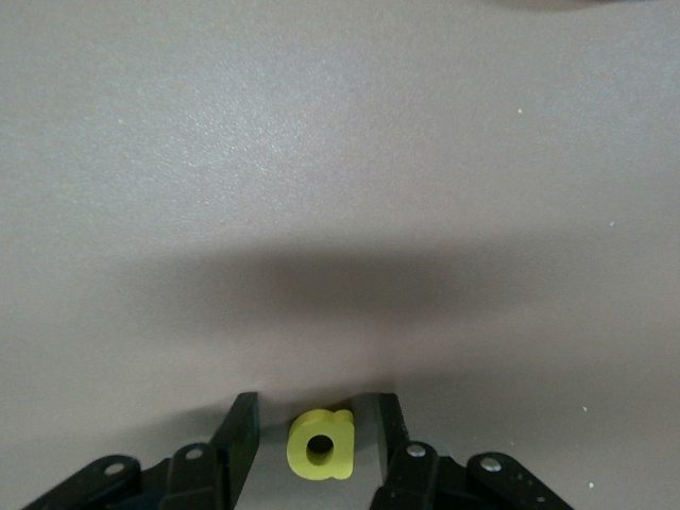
direct distance point column 578, row 213–point column 301, row 231 (cm): 10.6
range to point column 177, row 158 (cm): 14.2
point column 372, row 320 depth value (cm): 15.5
estimated 3D distance, point column 431, row 43 to point column 101, row 401 (cm): 17.5
